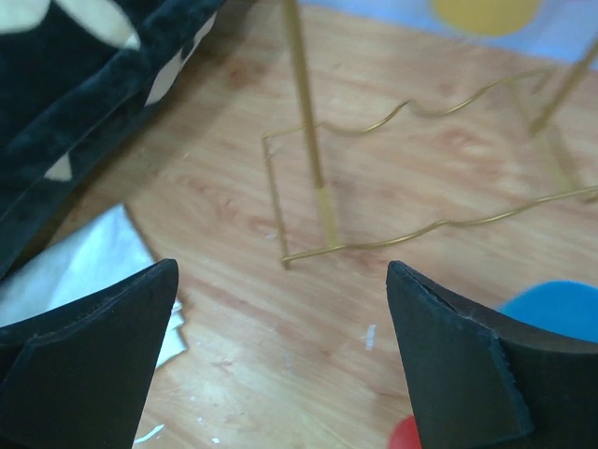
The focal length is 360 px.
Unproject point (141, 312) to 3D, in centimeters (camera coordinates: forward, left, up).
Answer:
(11.5, 4.9, -2.9)

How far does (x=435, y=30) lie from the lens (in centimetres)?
49.6

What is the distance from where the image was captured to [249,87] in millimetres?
505

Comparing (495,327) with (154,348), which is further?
(154,348)

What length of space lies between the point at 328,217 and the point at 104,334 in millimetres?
346

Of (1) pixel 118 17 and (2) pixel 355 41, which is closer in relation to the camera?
(1) pixel 118 17

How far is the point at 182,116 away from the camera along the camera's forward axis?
1.652 ft

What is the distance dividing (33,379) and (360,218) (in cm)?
37.5

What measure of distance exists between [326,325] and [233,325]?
0.335 feet

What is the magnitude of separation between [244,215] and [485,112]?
0.32 meters

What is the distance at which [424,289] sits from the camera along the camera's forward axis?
0.358 feet

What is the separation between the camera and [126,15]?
363 mm

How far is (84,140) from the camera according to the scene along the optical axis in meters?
0.40

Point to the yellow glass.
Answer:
(485, 13)

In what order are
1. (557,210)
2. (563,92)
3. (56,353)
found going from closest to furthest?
(56,353), (557,210), (563,92)

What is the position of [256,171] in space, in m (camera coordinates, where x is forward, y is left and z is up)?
(0.459, 0.050, 0.063)

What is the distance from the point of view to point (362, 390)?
35.9cm

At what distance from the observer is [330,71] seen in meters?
0.50
